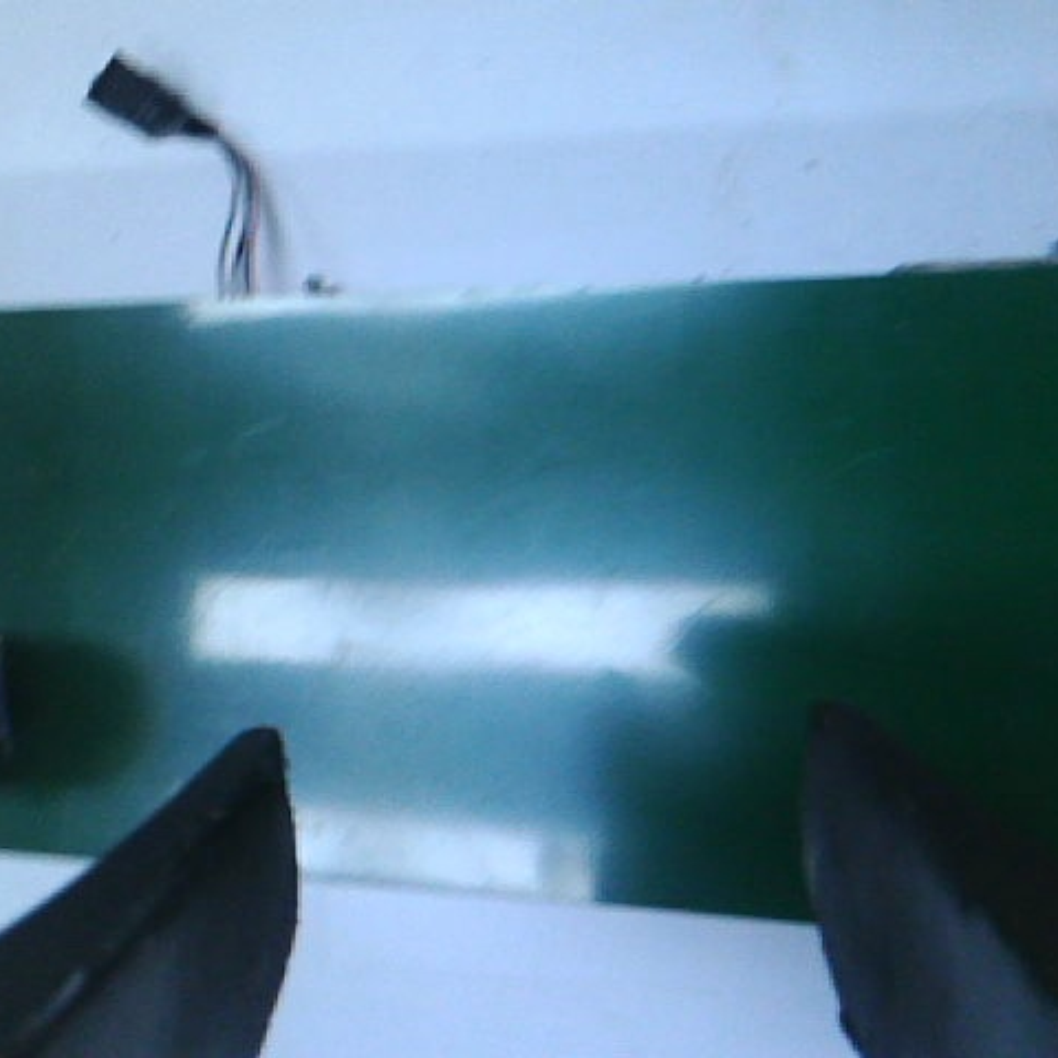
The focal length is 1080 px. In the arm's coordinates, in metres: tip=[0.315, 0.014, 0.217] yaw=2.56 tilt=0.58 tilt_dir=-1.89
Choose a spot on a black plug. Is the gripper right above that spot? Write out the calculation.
Black plug: at (128, 93)
Spot straight below the gripper: (659, 761)
Offset right in the picture ≈ -0.169 m
Offset up in the picture ≈ 0.213 m
Picture right, in the arm's axes = (cos(yaw), sin(yaw)) = (cos(2.56), sin(2.56)) = (-0.836, 0.549)
Picture up, in the arm's axes = (-sin(yaw), cos(yaw)) = (-0.549, -0.836)
Move = offset right * picture right + offset up * picture up = -0.169 * (-0.836, 0.549) + 0.213 * (-0.549, -0.836) = (0.024, -0.271) m
Target = tip + move = (0.315, 0.014) + (0.024, -0.271) = (0.339, -0.257) m
Length of the move = sqrt(0.024^2 + (-0.271)^2) = 0.272 m
Lined up (within 0.02 m)? 0.272 >= 0.02, so no
